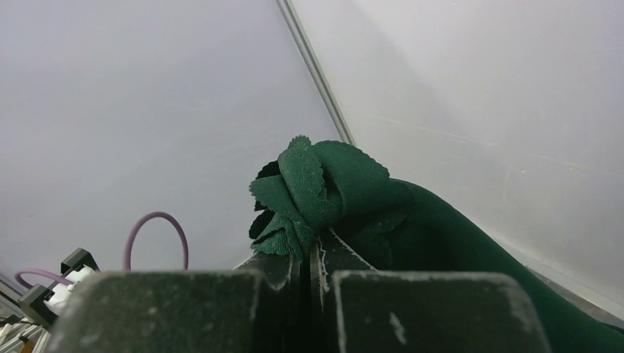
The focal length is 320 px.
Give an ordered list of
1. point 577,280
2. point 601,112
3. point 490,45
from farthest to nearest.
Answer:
point 577,280
point 490,45
point 601,112

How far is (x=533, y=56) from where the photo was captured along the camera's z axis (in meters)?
0.391

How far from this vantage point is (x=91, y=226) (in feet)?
2.848

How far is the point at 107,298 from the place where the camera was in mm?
32

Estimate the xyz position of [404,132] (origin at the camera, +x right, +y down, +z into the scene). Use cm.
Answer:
(22.3, -10.8, 75.5)

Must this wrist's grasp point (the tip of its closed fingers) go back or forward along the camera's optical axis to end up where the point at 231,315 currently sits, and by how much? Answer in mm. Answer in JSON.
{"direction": "back", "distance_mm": 118}

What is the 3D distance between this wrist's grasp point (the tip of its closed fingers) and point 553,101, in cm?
41.4

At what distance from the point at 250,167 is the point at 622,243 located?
32.86 inches

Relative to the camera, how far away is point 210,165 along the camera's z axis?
36.94 inches

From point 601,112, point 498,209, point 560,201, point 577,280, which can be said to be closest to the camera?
point 601,112

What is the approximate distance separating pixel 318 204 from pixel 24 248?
1.047 meters

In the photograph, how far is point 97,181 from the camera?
2.753ft

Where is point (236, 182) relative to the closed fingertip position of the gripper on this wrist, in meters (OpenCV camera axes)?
(-0.227, -0.001, 0.836)

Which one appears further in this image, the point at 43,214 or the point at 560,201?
the point at 43,214

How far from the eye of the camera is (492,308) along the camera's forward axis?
3.2 centimetres

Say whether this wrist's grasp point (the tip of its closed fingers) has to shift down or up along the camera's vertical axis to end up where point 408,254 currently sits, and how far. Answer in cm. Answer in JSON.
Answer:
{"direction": "down", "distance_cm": 2.2}

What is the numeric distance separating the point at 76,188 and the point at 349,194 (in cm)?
94.2

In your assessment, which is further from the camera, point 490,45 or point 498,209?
point 498,209

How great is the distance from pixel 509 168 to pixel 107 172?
92.9 centimetres

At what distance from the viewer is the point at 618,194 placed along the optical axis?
39.5 cm

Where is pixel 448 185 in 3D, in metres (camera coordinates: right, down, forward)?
(0.313, 0.018, 0.719)

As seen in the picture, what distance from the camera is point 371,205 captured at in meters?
0.130

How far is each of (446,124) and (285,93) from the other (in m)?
0.509

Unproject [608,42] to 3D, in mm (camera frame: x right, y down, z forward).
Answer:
(301, -136, 319)

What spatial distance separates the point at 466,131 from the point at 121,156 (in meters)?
0.830

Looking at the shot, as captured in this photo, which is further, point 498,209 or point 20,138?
point 20,138

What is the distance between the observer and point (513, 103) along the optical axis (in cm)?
45.2
